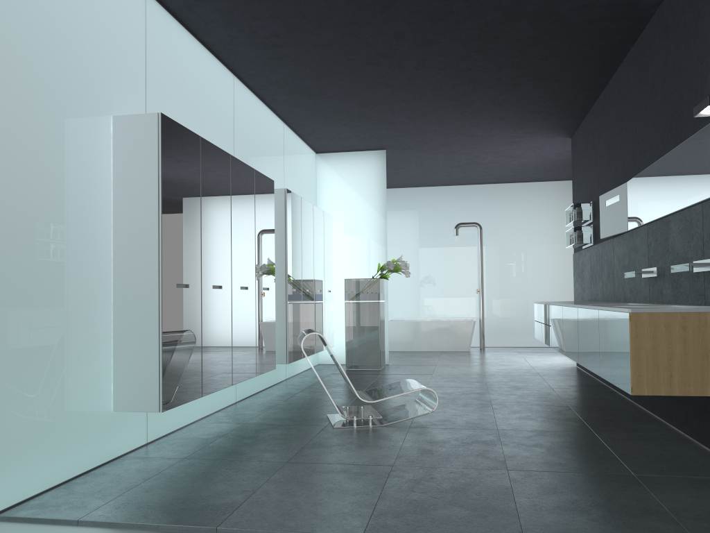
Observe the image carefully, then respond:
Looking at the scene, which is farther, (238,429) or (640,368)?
(238,429)

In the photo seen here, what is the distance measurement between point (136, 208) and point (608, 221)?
5.38 meters

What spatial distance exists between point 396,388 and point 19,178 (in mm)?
3713

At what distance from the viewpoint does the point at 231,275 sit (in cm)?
589

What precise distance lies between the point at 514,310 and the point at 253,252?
8.99 metres

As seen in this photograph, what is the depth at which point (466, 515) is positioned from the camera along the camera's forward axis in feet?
10.9

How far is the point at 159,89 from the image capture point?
17.6 ft

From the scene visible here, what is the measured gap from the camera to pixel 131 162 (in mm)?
4592

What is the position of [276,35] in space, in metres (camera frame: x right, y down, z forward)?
(-0.77, -2.42, 6.10)

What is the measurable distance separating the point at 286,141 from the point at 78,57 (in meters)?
5.09

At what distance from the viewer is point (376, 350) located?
9951 millimetres

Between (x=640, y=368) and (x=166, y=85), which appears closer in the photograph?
(x=640, y=368)

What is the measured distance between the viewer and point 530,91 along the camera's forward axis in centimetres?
786

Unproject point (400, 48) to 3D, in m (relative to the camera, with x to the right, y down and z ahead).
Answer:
(0.48, -2.43, 6.46)

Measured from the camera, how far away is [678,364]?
3.92 m

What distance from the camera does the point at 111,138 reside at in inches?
182

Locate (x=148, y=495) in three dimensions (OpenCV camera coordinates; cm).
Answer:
(-125, 130, 371)

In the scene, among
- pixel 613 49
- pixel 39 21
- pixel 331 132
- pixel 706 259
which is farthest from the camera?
pixel 331 132

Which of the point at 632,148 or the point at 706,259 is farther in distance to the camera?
the point at 632,148

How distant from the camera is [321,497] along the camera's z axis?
143 inches

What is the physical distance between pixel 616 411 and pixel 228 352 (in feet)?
12.7

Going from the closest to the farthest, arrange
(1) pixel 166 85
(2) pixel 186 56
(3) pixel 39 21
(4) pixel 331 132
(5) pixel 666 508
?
(5) pixel 666 508 < (3) pixel 39 21 < (1) pixel 166 85 < (2) pixel 186 56 < (4) pixel 331 132

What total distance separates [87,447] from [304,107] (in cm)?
555
